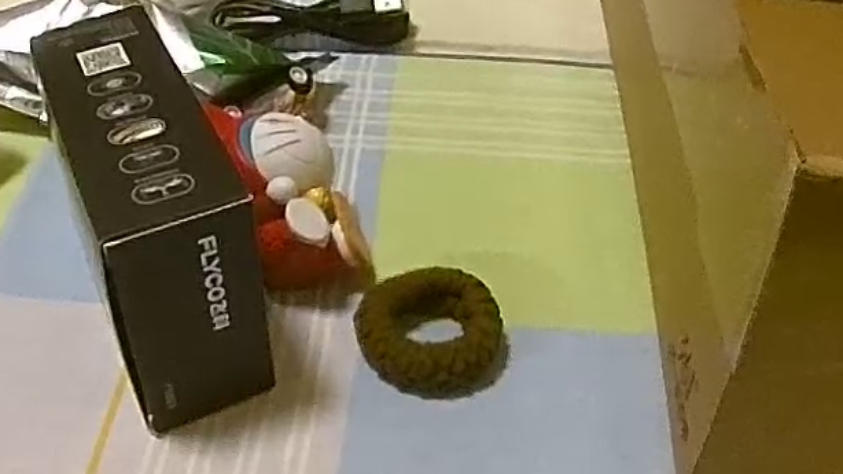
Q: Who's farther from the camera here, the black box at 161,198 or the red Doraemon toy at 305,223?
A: the red Doraemon toy
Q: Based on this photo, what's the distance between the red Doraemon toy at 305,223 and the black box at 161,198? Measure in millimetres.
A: 73 millimeters
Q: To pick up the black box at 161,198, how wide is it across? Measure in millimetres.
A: 44 millimeters
